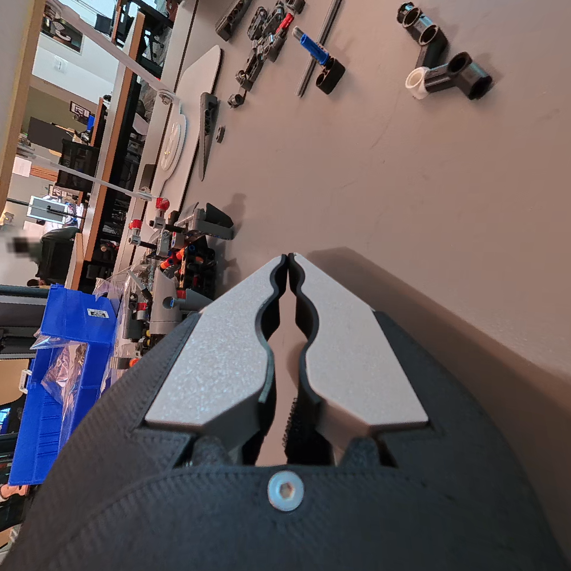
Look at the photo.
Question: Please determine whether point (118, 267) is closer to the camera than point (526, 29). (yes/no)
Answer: no

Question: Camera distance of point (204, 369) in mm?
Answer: 75

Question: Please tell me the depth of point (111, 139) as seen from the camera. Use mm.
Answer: 1466

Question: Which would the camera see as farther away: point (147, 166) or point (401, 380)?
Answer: point (147, 166)

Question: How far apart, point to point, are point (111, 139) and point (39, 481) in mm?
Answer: 1547

